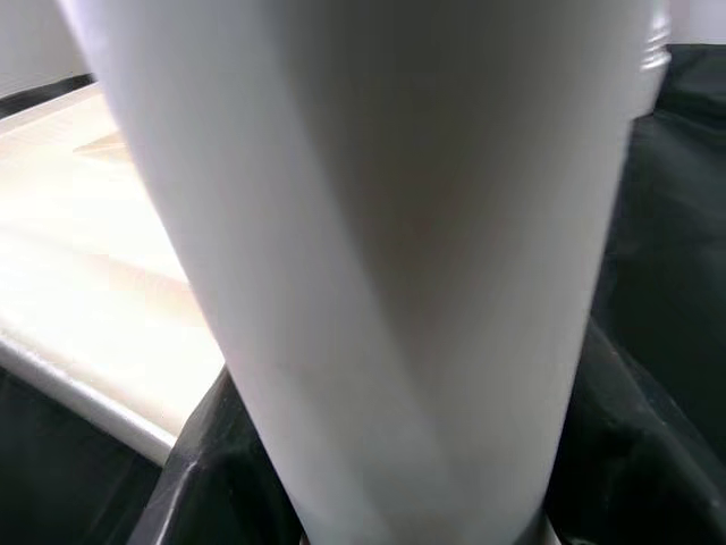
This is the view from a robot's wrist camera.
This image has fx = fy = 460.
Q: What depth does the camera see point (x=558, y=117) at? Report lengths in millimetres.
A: 46 millimetres or so.
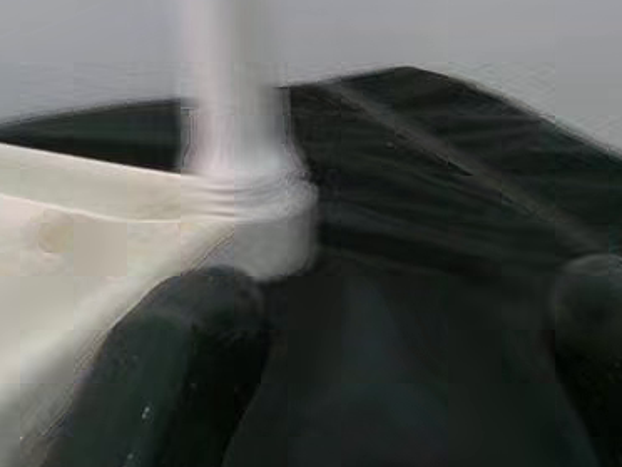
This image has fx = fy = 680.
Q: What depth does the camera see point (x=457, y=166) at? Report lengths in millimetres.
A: 397 millimetres or so.
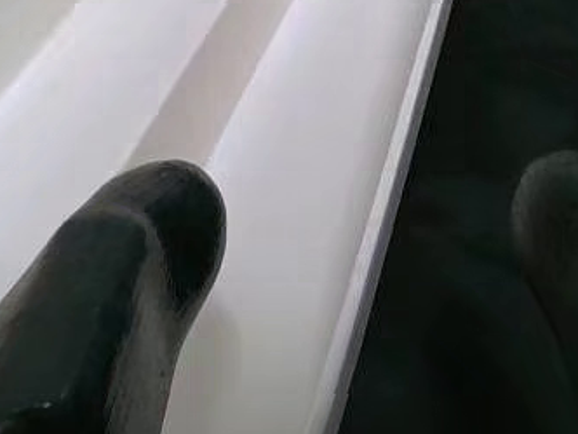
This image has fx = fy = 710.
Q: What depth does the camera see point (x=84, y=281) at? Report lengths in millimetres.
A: 68 millimetres or so.
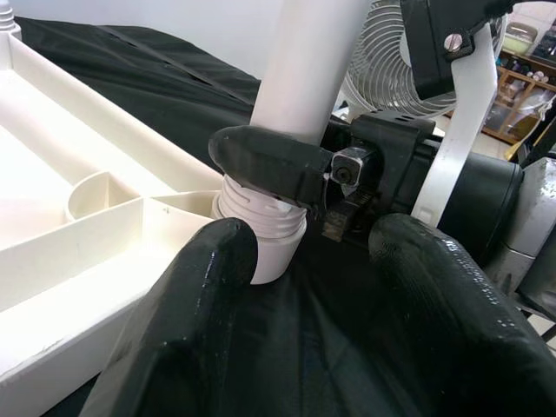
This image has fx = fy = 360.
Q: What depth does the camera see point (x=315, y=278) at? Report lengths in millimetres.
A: 213 millimetres or so.
